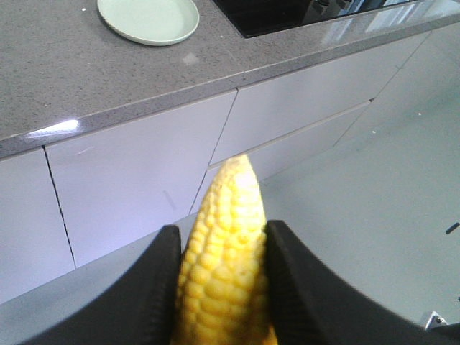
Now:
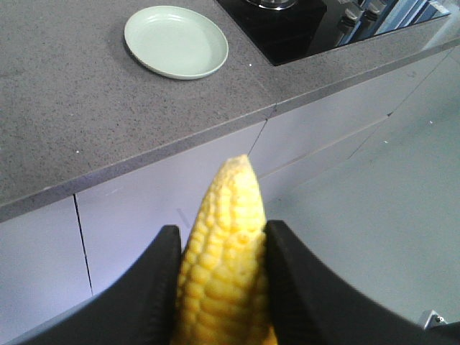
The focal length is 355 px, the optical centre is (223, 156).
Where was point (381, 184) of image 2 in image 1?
[367, 172]
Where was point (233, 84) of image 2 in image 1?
[203, 52]
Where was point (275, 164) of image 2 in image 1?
[254, 142]
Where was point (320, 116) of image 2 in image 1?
[295, 93]
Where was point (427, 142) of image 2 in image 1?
[415, 133]
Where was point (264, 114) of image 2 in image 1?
[233, 82]
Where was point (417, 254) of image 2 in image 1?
[401, 240]
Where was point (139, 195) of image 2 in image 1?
[112, 158]
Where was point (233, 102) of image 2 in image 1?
[202, 68]
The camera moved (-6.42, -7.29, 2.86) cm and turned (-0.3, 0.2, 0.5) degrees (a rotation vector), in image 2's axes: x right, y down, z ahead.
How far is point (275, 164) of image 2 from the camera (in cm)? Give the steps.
In image 1: (254, 142)
Lens distortion: small
Corrected for the turn = (254, 142) rotated by (0.3, -0.2, -0.5) degrees = (253, 140)
Disparity in y = 140 - 164 = -24 px
Pixels from centre = 140 - 156 = -16 px
Depth = (focal length × move down - pixels from centre × move ahead) / disparity = (355 × (-7.29) - (-16) × 2.86) / (-24) = (-2587.95 - (-45.76)) / (-24) = -2542.19 / (-24) = 105.9 cm
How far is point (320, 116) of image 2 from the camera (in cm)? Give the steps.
In image 1: (295, 93)
Lens distortion: small
Corrected for the turn = (295, 93) rotated by (0.3, -0.2, -0.5) degrees = (293, 91)
Disparity in x = 293 - 320 = -27 px
Pixels from centre = 293 - 223 = 70 px
Depth = (focal length × move right - pixels from centre × move ahead) / disparity = (355 × (-6.42) - 70 × 2.86) / (-27) = (-2279.1 - 200.2) / (-27) = -2479.3 / (-27) = 91.8 cm
